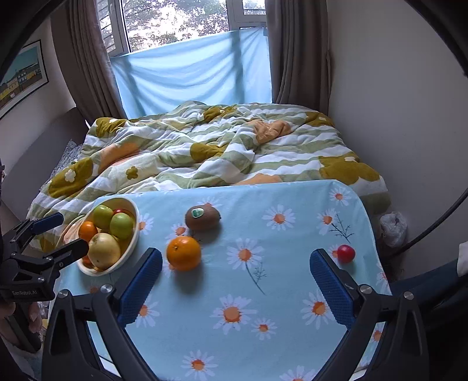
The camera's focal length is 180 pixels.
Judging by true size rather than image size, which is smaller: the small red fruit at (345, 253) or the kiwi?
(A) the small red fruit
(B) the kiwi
(A)
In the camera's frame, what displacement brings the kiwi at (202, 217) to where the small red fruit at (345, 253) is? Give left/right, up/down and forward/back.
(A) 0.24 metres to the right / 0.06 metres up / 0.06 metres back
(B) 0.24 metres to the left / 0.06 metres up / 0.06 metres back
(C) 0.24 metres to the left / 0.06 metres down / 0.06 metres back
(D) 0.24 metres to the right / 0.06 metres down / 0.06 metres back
(D)
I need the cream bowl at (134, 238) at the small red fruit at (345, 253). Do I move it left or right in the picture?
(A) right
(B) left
(A)
